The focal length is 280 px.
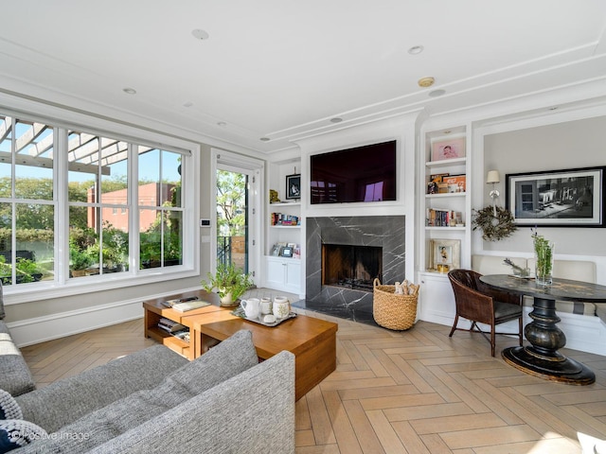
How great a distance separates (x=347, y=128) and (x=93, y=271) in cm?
357

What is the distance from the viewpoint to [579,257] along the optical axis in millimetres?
2982

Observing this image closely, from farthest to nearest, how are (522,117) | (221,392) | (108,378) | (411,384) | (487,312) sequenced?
(522,117), (487,312), (411,384), (108,378), (221,392)

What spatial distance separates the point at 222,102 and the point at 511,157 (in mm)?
3397

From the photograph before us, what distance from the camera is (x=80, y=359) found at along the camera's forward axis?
8.12 feet

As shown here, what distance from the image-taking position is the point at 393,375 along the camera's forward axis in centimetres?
227

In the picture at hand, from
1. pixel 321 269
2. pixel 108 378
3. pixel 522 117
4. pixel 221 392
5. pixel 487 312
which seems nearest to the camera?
pixel 221 392

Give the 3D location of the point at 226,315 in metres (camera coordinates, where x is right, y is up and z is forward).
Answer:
(-0.64, -0.74, 2.39)

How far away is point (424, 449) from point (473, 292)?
5.25 feet

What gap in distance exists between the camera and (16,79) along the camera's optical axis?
8.50ft

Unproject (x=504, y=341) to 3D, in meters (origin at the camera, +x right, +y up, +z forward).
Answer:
(2.06, -1.18, 2.91)

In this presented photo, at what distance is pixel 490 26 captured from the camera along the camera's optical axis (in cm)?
196

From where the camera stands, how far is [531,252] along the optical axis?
324 cm

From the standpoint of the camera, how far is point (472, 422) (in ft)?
5.72

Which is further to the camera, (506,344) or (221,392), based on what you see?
(506,344)

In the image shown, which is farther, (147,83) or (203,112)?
(203,112)

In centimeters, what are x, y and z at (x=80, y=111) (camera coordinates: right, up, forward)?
(-239, 124, 304)

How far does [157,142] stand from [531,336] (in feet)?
14.9

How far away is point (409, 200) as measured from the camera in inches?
136

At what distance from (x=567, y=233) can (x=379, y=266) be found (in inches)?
80.9

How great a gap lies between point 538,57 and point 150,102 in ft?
12.1

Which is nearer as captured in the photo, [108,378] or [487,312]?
[108,378]

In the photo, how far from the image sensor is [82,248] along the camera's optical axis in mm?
3186
